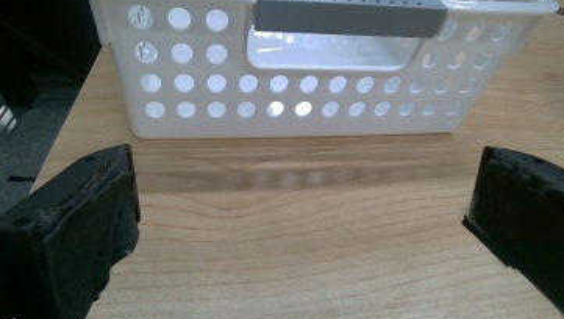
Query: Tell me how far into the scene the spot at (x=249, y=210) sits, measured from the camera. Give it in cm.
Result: approximately 15.4 centimetres
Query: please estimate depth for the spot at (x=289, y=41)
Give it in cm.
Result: approximately 28.7 centimetres
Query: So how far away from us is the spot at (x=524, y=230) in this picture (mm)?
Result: approximately 78 millimetres
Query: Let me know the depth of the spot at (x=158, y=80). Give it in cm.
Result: approximately 15.2 centimetres
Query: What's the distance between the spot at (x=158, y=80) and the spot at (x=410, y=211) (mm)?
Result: approximately 133 millimetres
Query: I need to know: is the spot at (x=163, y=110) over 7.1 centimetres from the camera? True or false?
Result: true
